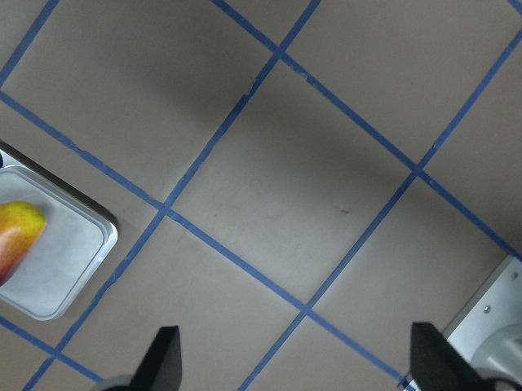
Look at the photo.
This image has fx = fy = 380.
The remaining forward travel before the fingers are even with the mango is 231 mm.
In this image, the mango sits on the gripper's left.
